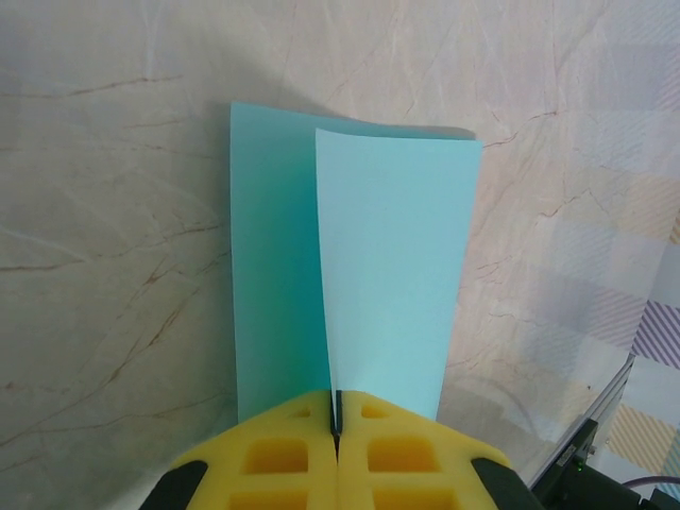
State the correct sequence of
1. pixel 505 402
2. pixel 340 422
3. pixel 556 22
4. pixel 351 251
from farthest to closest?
pixel 505 402 > pixel 556 22 > pixel 351 251 > pixel 340 422

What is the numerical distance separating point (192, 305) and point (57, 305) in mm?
23

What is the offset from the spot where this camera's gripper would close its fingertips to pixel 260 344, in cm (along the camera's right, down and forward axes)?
(-1.7, -1.6, 0.0)

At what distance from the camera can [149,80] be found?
6.4 centimetres

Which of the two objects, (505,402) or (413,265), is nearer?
(413,265)

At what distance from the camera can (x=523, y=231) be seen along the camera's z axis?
185mm

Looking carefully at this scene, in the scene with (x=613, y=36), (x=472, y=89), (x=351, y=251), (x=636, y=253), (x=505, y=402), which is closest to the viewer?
(x=351, y=251)

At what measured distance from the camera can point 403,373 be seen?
0.445 feet

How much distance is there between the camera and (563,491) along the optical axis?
0.396 m

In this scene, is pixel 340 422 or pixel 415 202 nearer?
pixel 340 422

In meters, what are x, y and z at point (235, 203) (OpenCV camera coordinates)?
(-0.019, -0.010, 0.079)

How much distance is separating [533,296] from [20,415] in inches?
8.70

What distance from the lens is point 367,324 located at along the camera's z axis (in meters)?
0.115

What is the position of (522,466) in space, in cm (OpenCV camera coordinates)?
(14.4, 16.1, 31.6)

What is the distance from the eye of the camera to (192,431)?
0.089 metres

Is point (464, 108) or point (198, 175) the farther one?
point (464, 108)

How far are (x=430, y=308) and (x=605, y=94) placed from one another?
0.535 ft

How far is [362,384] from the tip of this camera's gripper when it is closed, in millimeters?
29

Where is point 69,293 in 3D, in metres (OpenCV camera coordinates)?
(-0.042, 0.006, 0.065)

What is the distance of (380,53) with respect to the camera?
96 millimetres

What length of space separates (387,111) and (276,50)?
0.035 metres

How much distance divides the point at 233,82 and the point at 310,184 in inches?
1.03

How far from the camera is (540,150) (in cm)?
17.4

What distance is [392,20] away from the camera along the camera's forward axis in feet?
0.315

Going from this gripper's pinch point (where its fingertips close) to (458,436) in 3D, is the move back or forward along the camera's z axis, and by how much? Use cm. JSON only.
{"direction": "back", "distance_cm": 2.3}

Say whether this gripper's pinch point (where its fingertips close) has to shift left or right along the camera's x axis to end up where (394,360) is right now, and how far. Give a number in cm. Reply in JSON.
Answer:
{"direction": "right", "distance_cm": 1.8}

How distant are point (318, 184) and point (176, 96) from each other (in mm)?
34
